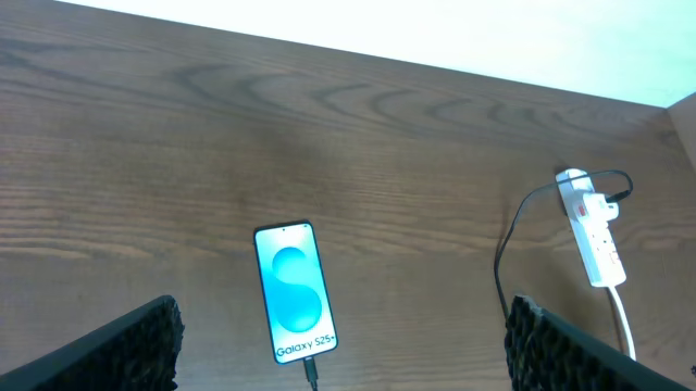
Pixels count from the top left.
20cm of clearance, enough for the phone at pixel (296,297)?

yes

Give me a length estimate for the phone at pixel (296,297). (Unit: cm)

16cm

